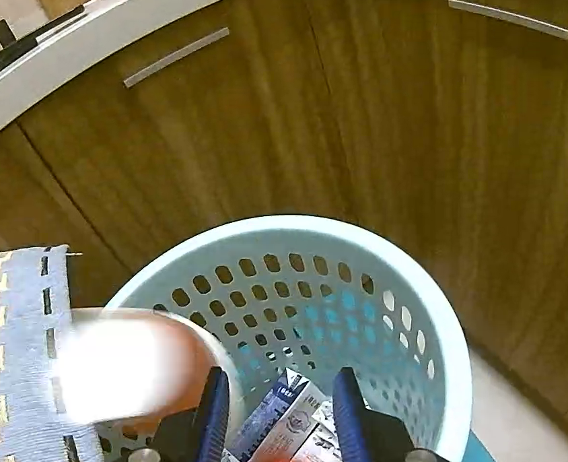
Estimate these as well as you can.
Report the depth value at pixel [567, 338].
roughly 49.7 centimetres

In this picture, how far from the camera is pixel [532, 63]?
roughly 34.5 centimetres

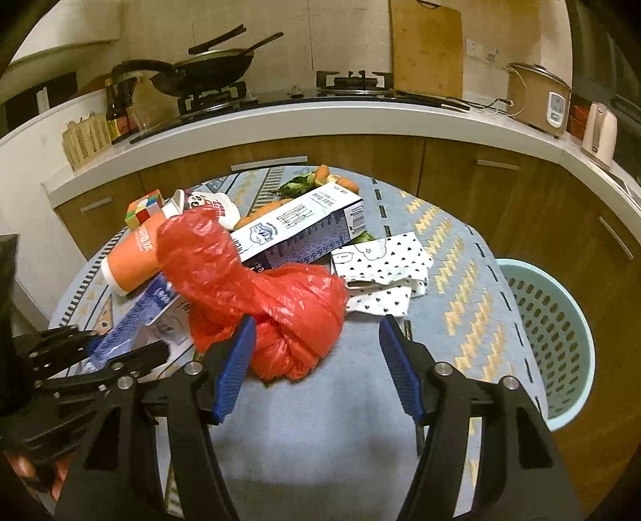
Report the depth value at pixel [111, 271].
roughly 19.6 centimetres

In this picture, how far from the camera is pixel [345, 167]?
roughly 44.2 centimetres

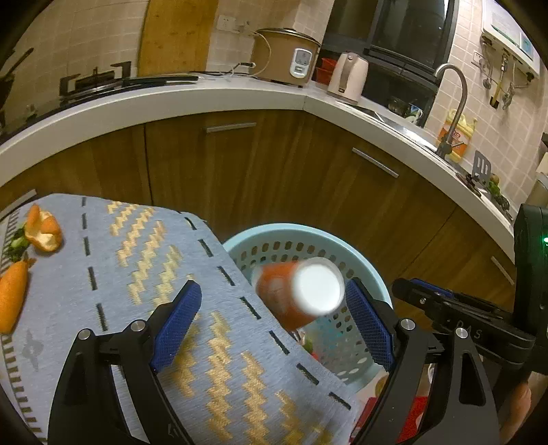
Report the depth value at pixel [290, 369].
roughly 14.0 centimetres

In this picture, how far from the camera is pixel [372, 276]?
roughly 29.9 centimetres

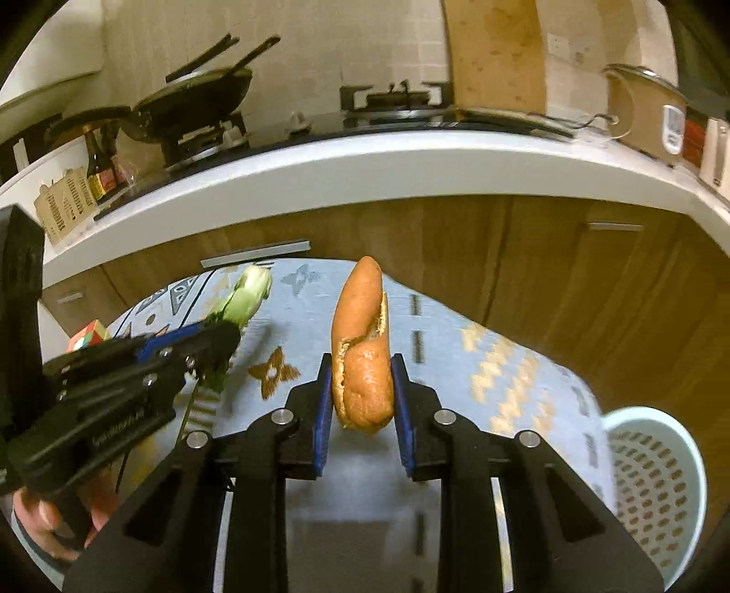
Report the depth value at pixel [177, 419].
roughly 16.7 centimetres

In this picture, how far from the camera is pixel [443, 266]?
roughly 33.4 centimetres

